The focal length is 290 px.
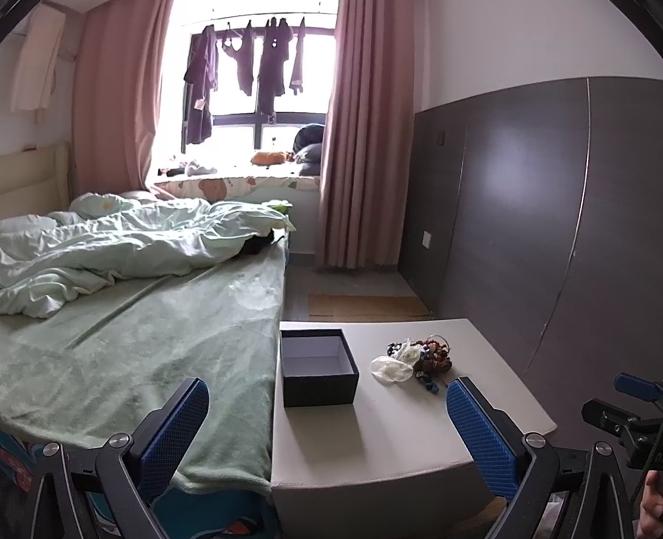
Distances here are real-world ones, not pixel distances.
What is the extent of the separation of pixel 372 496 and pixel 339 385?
0.519 ft

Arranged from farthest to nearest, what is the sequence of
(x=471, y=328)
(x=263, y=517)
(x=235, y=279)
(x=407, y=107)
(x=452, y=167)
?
(x=407, y=107), (x=452, y=167), (x=235, y=279), (x=471, y=328), (x=263, y=517)

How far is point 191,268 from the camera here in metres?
0.77

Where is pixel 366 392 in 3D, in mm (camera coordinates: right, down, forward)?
(53, 184, 397)

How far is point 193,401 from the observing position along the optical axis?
88mm

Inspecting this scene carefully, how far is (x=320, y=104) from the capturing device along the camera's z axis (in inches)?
94.75

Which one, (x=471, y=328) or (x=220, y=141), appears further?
(x=220, y=141)

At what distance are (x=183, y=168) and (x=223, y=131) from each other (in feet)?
2.16

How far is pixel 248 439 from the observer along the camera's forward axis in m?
0.30

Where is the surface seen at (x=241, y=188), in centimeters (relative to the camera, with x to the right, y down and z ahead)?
(-59.8, -55.3, 181.3)

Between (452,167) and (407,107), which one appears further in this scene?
(407,107)

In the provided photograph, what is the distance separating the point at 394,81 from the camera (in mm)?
1529

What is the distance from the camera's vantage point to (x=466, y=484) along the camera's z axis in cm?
29.8

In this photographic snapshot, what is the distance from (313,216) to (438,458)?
177.1 cm

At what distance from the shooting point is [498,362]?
0.47 meters

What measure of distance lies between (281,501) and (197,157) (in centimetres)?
285.3

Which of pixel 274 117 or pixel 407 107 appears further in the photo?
pixel 274 117

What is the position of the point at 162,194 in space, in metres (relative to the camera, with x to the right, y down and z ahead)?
(-1.138, -0.535, 1.650)

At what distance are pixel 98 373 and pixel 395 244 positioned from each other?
73.38 inches

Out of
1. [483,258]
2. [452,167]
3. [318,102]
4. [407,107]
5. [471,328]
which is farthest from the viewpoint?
[318,102]

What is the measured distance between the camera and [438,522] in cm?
37.3

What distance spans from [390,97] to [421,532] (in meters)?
2.06

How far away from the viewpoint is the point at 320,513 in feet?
0.89
